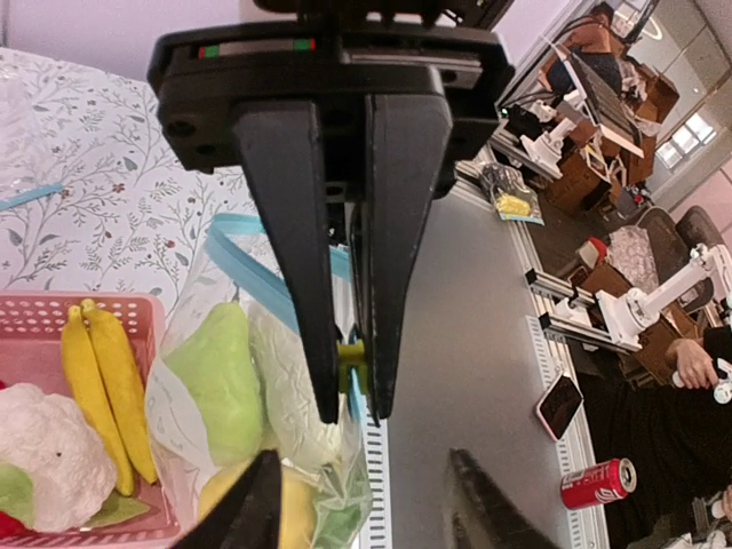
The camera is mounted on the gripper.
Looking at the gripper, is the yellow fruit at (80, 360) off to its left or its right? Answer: Looks like left.
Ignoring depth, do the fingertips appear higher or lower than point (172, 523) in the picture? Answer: In the picture, the fingertips appear higher than point (172, 523).
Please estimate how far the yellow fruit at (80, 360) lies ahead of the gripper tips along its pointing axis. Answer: It's 0.146 metres.
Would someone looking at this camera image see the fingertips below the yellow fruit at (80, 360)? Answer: Yes.
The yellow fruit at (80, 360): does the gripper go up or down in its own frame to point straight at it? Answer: The gripper should go down.
